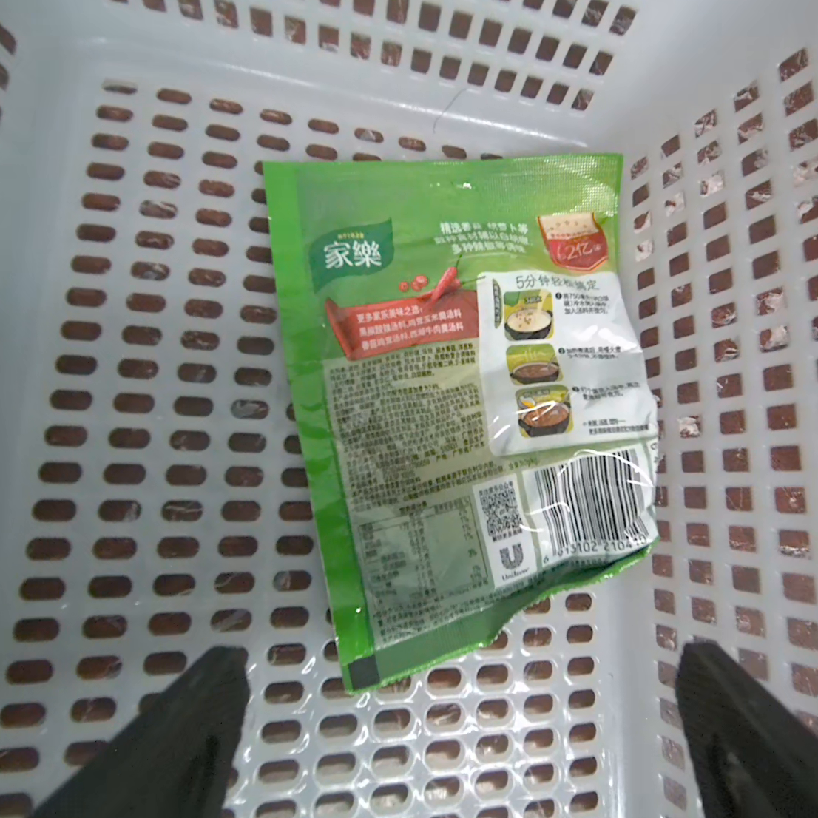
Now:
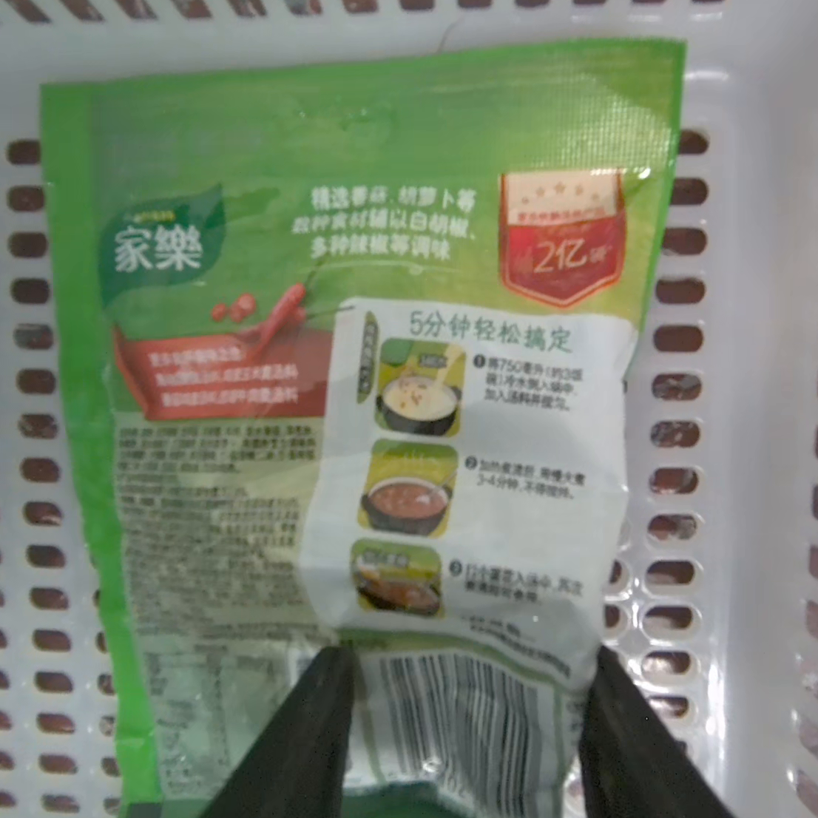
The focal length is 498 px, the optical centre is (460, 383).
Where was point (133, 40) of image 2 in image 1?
[282, 48]
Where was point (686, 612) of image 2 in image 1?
hidden
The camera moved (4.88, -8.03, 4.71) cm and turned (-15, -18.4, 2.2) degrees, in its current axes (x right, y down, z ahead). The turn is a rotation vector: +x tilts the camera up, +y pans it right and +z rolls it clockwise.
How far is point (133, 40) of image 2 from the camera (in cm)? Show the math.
Match in image 1: (282, 48)
Lens distortion: small, but non-square pixels can throw off triangulation
Estimated depth ≈ 9.4 cm
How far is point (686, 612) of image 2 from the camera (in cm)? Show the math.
Match in image 1: hidden, so can't triangulate
Estimated depth ≈ 11.1 cm
